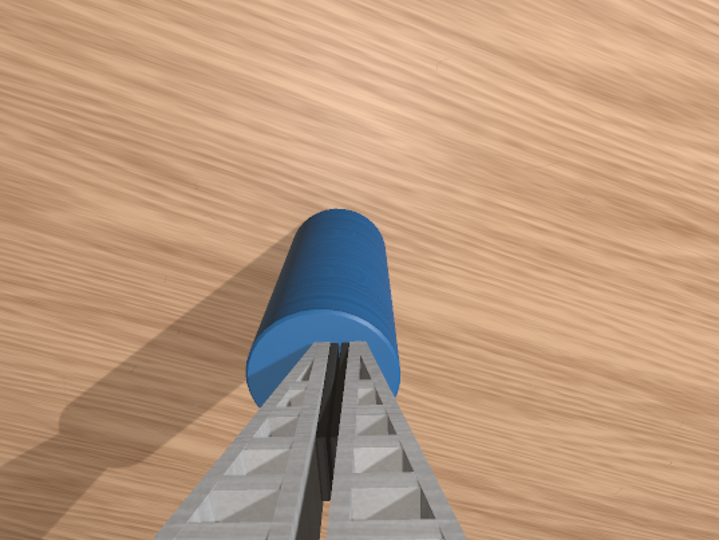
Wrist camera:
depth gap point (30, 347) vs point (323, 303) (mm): 101
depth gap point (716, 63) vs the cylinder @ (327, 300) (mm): 49
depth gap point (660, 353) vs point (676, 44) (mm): 52
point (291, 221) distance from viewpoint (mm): 190
